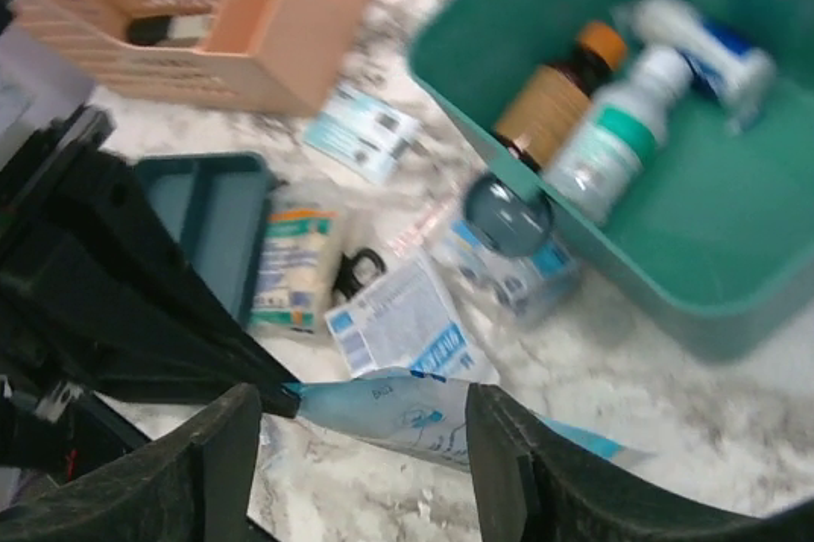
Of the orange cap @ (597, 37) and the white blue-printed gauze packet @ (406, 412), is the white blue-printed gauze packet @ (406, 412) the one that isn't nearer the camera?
No

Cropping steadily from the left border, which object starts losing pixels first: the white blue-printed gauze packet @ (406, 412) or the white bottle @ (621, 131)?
The white blue-printed gauze packet

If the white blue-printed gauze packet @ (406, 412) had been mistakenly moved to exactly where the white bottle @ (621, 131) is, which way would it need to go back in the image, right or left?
Left

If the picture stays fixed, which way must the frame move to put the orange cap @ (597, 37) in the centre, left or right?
Right

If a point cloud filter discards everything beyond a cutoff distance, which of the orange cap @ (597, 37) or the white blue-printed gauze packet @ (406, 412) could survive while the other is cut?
The white blue-printed gauze packet

